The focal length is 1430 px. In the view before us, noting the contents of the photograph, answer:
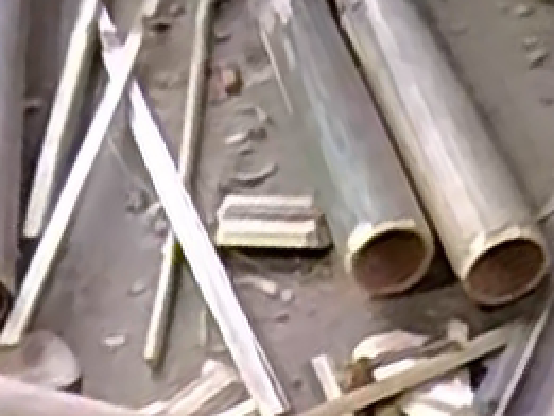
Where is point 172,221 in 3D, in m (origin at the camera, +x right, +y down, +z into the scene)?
(-0.060, 0.008, 0.836)

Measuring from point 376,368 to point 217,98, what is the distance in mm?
263

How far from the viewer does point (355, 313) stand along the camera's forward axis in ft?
2.57

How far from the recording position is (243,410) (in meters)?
0.72

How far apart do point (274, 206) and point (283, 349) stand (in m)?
0.10

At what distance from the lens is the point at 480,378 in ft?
2.37

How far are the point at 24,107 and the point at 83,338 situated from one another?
20.0 centimetres

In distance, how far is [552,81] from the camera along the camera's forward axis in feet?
3.01

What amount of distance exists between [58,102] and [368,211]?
0.830 ft

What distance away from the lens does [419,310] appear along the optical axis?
0.78 meters

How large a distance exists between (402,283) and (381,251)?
0.086ft

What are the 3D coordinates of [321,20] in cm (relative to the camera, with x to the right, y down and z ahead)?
(2.8, -11.9, 90.3)

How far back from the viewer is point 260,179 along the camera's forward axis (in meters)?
0.86

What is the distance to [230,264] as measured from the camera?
80.6cm

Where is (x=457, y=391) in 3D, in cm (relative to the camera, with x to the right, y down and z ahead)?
(9.1, 9.3, 71.9)

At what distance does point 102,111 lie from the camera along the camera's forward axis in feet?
2.96

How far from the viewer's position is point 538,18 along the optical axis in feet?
3.19

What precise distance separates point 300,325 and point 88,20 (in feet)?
1.02
